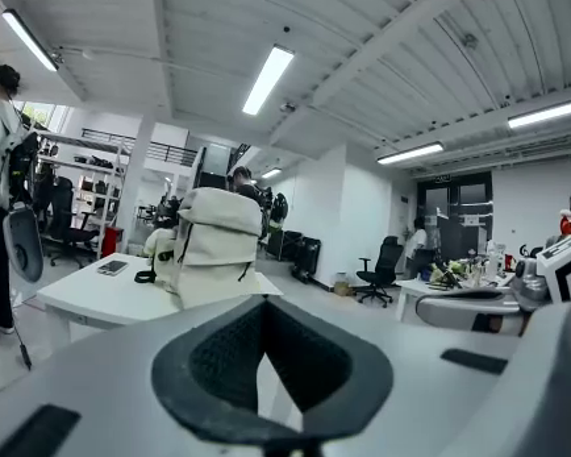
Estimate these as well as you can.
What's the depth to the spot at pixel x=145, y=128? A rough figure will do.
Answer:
about 2.7 meters
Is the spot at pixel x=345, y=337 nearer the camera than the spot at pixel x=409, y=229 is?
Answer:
yes
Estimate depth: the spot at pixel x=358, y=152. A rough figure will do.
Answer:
about 3.7 meters
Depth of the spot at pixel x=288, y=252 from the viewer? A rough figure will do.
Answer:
about 4.2 meters
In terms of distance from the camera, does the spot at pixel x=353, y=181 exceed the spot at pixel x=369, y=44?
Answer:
yes
